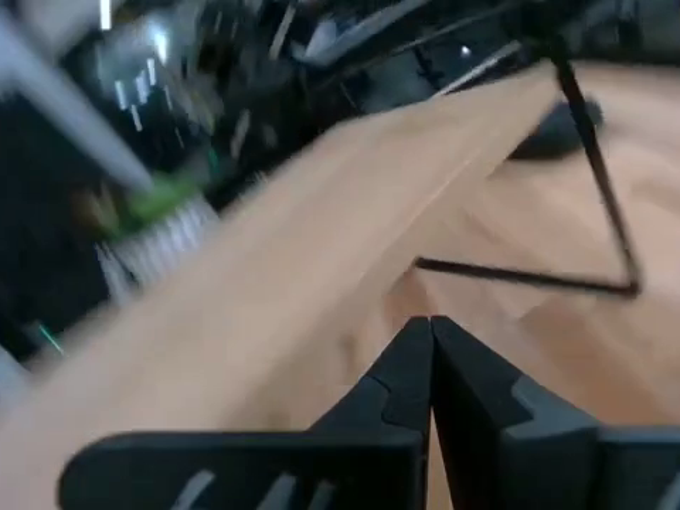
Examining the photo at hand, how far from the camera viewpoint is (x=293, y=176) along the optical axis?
12.31 inches

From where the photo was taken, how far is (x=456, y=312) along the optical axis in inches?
13.50

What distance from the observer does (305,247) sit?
200 millimetres

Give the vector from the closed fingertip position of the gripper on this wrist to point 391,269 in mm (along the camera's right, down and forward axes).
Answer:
(-5, -14, 48)

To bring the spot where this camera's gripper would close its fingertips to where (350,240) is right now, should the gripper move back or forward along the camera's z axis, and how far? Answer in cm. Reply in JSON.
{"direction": "forward", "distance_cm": 7.0}

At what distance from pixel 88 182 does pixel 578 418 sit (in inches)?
31.30

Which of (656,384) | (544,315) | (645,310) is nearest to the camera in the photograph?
(656,384)

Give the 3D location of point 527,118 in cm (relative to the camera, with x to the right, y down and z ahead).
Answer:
(8.1, -5.9, 19.0)

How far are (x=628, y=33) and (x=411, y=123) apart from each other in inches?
19.06

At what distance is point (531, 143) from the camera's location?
44.8 centimetres

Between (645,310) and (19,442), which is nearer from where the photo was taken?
(19,442)

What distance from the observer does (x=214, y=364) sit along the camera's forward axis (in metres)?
0.165

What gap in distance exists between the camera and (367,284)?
5.92 inches

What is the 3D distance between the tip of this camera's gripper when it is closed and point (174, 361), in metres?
0.120

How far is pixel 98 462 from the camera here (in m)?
0.037

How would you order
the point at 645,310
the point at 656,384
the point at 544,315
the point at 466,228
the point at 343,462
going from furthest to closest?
1. the point at 466,228
2. the point at 544,315
3. the point at 645,310
4. the point at 656,384
5. the point at 343,462

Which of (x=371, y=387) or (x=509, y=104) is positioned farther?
(x=509, y=104)

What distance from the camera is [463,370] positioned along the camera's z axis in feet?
0.244

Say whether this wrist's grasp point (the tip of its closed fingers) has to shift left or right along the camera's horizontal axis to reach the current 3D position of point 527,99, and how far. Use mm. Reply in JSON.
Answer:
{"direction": "right", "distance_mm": 59}

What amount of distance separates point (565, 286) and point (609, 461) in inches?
11.62

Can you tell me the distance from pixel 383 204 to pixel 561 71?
0.107m

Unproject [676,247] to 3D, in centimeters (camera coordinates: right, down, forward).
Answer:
(21.2, -0.5, 26.6)

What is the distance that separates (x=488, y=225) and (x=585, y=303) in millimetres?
148

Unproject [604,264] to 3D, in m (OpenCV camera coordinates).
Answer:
(0.178, 0.006, 0.292)

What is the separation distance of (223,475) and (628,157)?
0.427 meters

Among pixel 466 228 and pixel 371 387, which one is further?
pixel 466 228

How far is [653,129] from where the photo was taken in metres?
0.374
